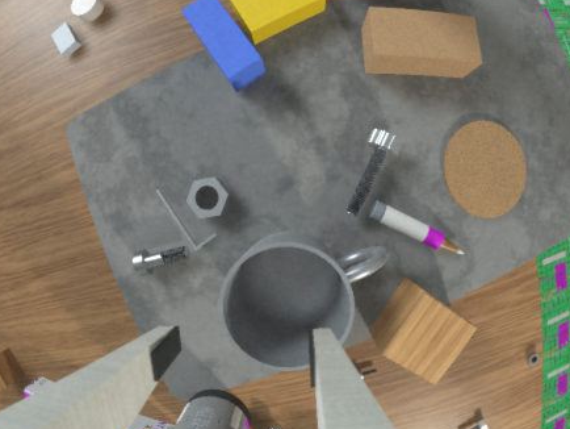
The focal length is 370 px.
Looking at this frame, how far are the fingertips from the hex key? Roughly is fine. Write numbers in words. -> nineteen centimetres
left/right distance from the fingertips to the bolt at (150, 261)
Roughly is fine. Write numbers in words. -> left eleven centimetres
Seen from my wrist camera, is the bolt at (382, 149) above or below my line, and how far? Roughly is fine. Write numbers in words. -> up ten centimetres
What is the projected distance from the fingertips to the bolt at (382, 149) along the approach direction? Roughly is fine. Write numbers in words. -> fifteen centimetres
